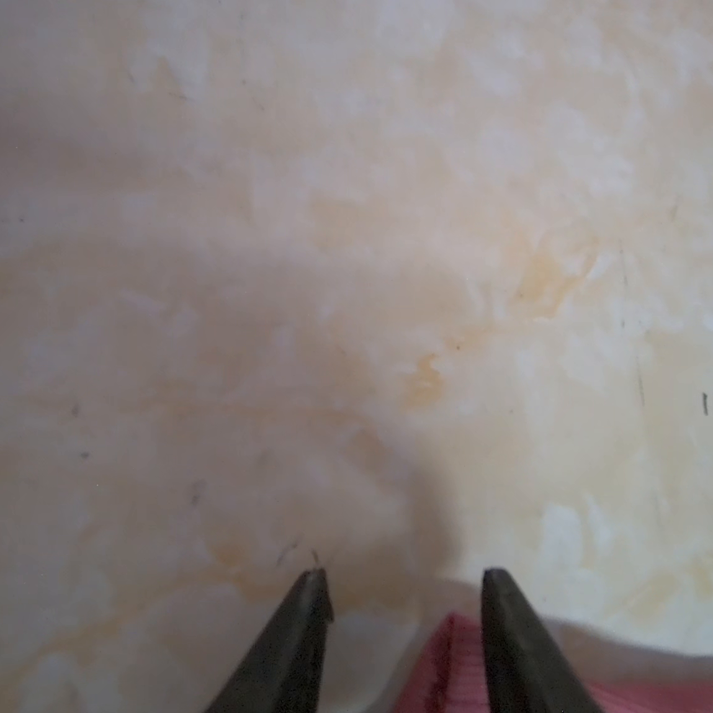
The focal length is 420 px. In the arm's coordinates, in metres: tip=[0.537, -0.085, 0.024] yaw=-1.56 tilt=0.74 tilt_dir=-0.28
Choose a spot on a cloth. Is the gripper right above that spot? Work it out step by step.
Cloth: pixel (695, 708)
Going straight down, the gripper lands at: (392, 584)
Offset right in the picture ~ 0.083 m
Offset up in the picture ~ -0.034 m
Picture right, in the arm's axes = (cos(yaw), sin(yaw)) = (cos(-1.56), sin(-1.56)) = (0.011, -1.000)
Picture up, in the arm's axes = (-sin(yaw), cos(yaw)) = (1.000, 0.011)
Move = offset right * picture right + offset up * picture up = 0.083 * (0.011, -1.000) + (-0.034) * (1.000, 0.011) = (-0.033, -0.083) m
New position = tip + move = (0.537, -0.085) + (-0.033, -0.083) = (0.504, -0.168) m
Length of the move = sqrt((-0.033)**2 + (-0.083)**2) = 0.089 m
Lined up (within 0.02 m)? 0.089 >= 0.02, so no
